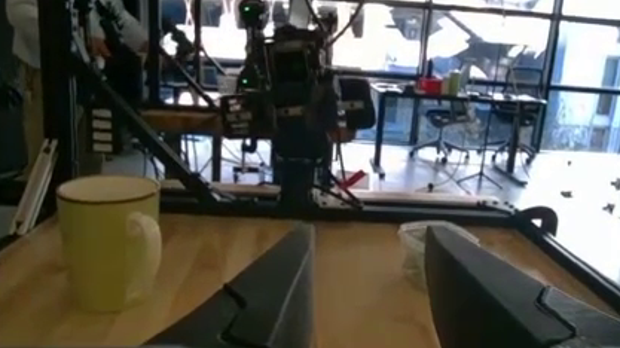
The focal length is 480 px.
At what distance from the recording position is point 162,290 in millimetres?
526

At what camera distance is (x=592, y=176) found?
4183 millimetres

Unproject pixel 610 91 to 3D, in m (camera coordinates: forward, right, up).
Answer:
(4.452, 2.870, 0.788)

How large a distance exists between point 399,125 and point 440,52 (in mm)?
787

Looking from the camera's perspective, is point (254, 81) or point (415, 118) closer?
point (254, 81)

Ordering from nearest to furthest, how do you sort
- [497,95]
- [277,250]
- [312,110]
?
[277,250] < [312,110] < [497,95]

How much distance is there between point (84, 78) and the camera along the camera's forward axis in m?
0.735

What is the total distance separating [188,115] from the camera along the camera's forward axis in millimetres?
1704

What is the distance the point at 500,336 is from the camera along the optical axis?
0.071m

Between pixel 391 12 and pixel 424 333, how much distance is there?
13.653 feet

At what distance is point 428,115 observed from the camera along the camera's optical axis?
13.572ft

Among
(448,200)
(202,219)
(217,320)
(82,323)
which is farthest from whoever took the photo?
(448,200)

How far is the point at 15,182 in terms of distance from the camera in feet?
2.667

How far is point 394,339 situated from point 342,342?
0.168 feet

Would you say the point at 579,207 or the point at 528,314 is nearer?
the point at 528,314

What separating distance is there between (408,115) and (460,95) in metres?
0.495

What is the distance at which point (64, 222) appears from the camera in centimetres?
46.3

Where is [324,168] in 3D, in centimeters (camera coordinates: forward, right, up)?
(78.3, 2.5, 0.9)

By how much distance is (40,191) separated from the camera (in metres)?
0.704

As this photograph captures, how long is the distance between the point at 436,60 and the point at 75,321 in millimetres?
4302

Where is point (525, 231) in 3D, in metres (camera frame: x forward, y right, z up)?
(0.760, 0.346, -0.092)

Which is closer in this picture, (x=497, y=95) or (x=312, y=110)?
(x=312, y=110)

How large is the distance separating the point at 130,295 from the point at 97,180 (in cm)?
11.9
